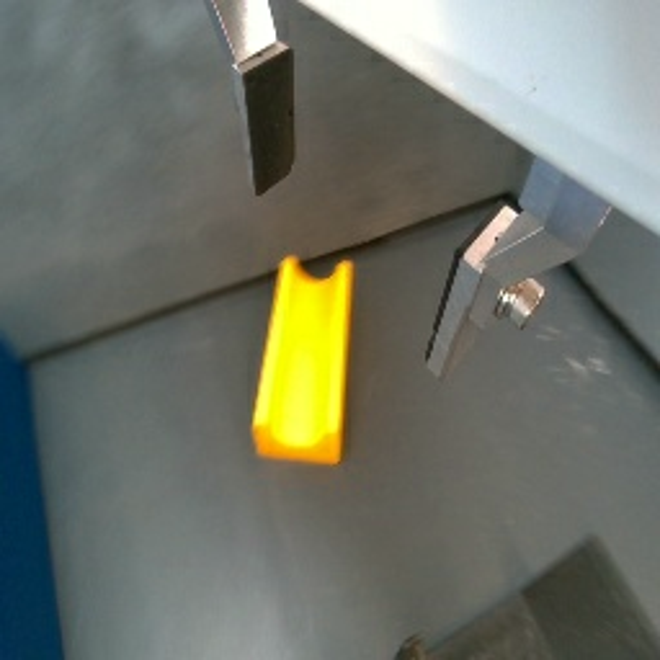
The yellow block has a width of 5 centimeters.
